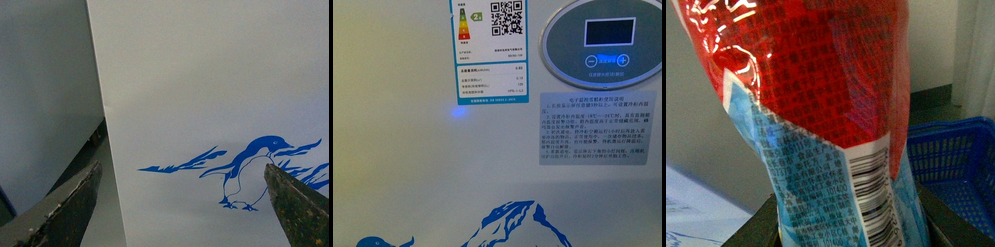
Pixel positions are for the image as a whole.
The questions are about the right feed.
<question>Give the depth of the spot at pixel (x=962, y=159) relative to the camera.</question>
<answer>55.3 cm</answer>
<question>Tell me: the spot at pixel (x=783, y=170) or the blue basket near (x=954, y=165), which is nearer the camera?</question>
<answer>The spot at pixel (x=783, y=170)</answer>
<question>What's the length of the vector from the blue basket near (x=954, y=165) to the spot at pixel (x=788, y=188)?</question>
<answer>63.4 cm</answer>
